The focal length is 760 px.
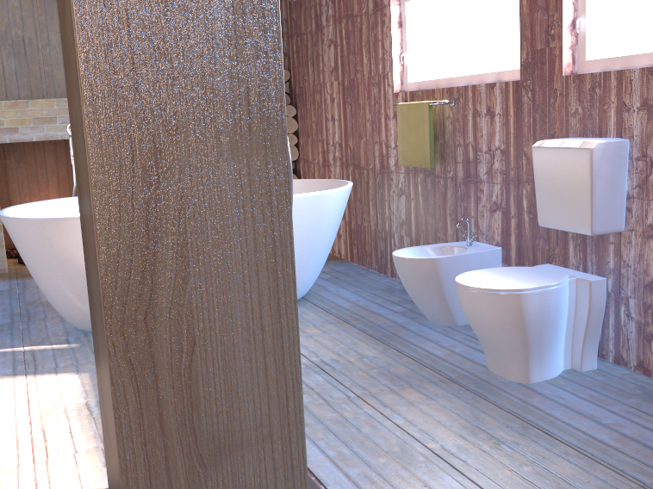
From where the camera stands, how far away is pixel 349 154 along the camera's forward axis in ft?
17.6

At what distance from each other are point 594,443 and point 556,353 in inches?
24.1

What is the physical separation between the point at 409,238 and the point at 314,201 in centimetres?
84

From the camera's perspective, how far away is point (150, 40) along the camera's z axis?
92cm

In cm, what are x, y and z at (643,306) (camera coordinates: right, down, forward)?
(121, 23, 295)

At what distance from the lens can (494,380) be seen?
301cm

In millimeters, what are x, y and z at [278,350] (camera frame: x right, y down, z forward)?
(-65, 144, 1037)

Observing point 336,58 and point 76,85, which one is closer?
point 76,85

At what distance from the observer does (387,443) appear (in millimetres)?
2486

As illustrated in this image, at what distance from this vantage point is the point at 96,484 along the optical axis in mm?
2297

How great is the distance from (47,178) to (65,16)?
6.54 metres

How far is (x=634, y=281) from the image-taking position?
2.98 metres

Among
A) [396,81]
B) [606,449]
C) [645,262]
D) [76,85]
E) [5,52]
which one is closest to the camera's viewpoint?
[76,85]

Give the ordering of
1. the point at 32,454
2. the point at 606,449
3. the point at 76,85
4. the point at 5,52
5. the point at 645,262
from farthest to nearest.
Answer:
1. the point at 5,52
2. the point at 645,262
3. the point at 32,454
4. the point at 606,449
5. the point at 76,85

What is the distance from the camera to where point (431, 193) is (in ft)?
14.3

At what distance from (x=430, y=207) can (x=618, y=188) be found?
1538 millimetres

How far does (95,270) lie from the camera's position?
0.99 metres

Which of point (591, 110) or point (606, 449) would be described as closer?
point (606, 449)

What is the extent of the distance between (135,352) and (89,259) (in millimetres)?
181

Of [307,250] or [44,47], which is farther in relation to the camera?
[44,47]

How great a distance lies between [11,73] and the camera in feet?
19.1

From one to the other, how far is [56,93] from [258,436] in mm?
5511

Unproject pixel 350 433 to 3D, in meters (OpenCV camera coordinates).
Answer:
(0.08, 0.64, 2.58)
